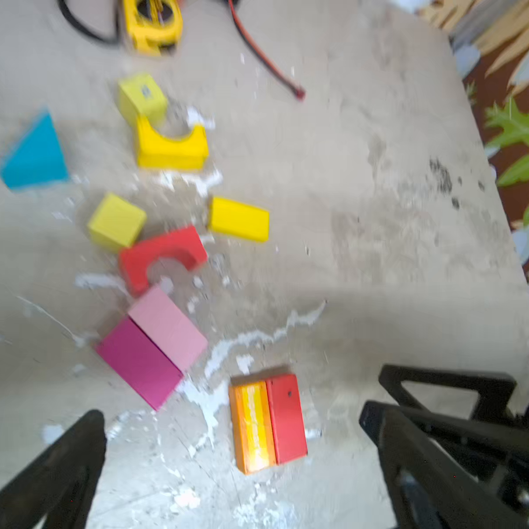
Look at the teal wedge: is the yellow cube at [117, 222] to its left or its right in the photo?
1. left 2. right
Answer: 2. right
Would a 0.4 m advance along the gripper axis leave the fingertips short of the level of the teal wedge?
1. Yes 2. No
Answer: 2. No
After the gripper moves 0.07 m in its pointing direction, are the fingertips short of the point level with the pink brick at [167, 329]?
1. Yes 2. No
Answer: 1. Yes
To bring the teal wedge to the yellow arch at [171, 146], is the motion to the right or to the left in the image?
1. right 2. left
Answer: 1. right
